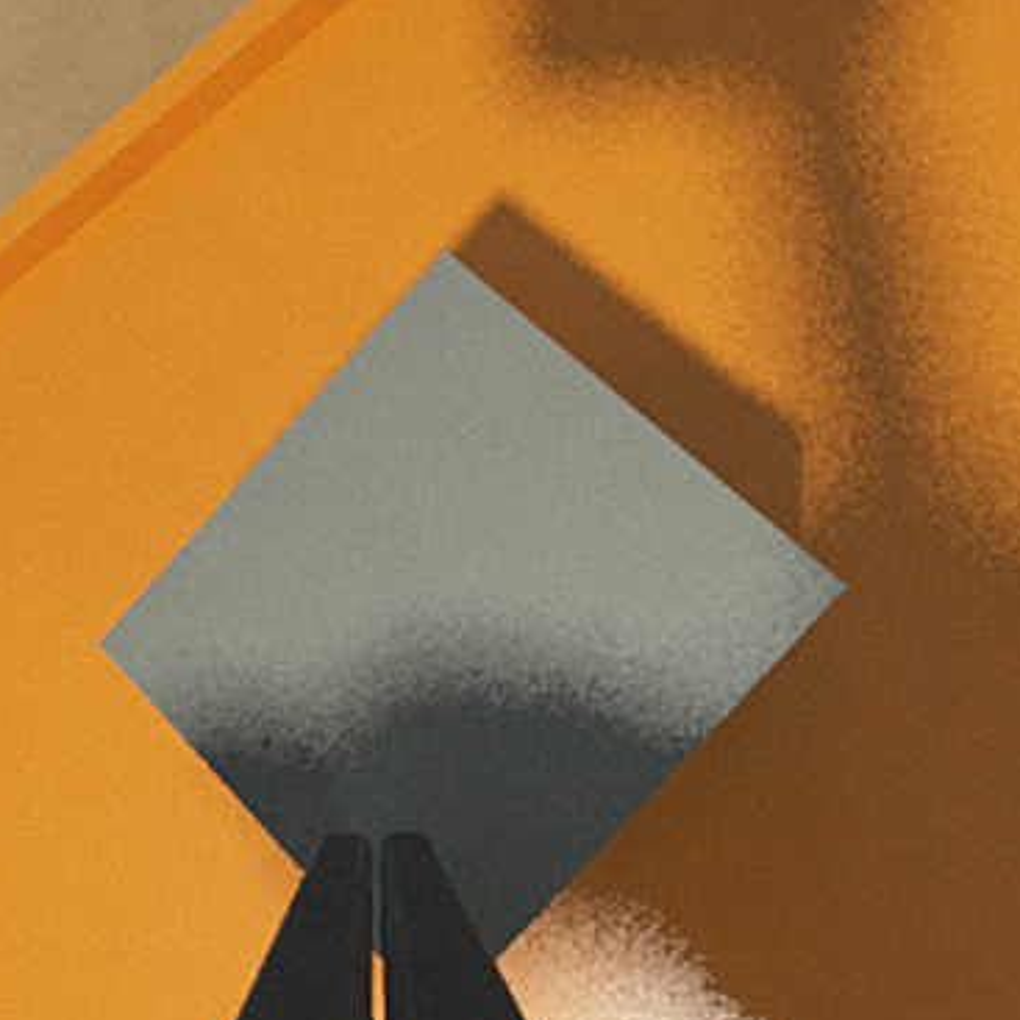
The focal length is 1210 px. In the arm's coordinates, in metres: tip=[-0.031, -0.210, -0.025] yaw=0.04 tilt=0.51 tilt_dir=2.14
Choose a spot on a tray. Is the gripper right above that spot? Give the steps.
Tray: pixel (754, 218)
Going straight down, the gripper lands at: (406, 875)
Gap right in the picture ≈ 0.040 m
Gap up in the picture ≈ 0.084 m
Picture right, in the arm's axes = (cos(yaw), sin(yaw)) = (cos(0.04), sin(0.04)) = (0.999, 0.040)
Picture up, in the arm's axes = (-sin(yaw), cos(yaw)) = (-0.040, 0.999)
Move = gap right × picture right + gap up × picture up = 0.040 × (0.999, 0.040) + 0.084 × (-0.040, 0.999) = (0.037, 0.086) m
Goal = tip + move = (-0.031, -0.210) + (0.037, 0.086) = (0.006, -0.124) m
Length of the move = √(0.037² + 0.086²) = 0.094 m
Lined up (within 0.02 m)? 0.094 ≥ 0.02, so no
